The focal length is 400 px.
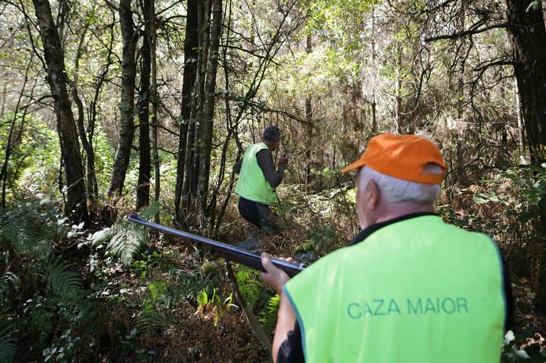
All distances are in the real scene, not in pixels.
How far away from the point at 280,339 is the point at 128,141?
20.2 feet

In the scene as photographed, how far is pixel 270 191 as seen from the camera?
18.5ft

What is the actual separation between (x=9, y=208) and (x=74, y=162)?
1.08 m

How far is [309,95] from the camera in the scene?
12.1m

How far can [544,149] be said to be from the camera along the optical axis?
4.21 metres

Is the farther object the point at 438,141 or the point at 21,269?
the point at 438,141

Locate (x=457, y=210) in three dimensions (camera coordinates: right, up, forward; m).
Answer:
(2.88, -0.45, 6.21)

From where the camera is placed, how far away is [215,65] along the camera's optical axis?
18.5 feet

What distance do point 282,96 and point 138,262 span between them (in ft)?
25.4

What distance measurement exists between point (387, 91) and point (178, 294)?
9.01 m

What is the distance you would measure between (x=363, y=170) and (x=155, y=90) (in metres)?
5.42

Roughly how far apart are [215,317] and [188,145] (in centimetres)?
295

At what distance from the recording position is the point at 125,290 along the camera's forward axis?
14.5ft

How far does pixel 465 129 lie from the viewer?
8.94 meters

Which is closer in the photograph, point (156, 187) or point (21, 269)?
point (21, 269)

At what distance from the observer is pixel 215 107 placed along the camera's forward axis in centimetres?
679

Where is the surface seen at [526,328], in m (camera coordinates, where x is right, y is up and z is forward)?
(1.85, -1.08, 2.92)

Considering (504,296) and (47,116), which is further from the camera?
(47,116)

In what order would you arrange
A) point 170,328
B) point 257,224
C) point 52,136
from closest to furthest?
point 170,328, point 257,224, point 52,136

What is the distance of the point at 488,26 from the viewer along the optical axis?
5273 mm

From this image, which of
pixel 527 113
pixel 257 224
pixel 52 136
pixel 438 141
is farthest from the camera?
pixel 52 136

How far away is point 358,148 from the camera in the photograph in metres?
11.9

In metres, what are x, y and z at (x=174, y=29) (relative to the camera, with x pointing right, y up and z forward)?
(-1.85, 2.86, 7.50)
